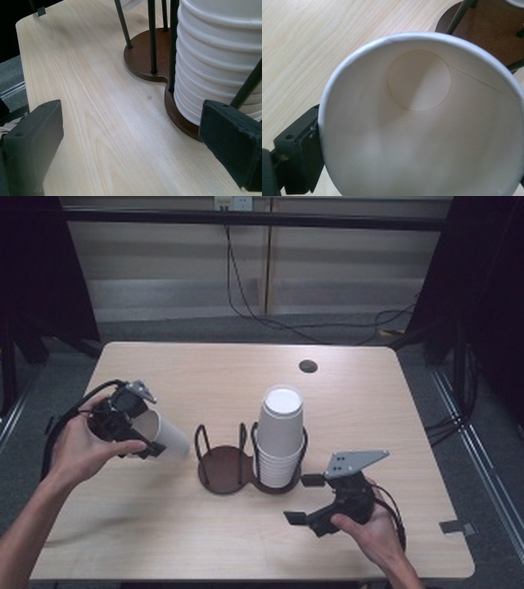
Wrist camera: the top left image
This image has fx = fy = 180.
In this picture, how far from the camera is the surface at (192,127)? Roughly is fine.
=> About 18 centimetres.
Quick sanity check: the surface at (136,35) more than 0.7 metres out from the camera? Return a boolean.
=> False
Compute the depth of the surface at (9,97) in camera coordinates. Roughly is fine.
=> About 125 centimetres.
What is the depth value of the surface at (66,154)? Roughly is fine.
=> About 19 centimetres.
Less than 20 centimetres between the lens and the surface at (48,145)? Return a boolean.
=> True
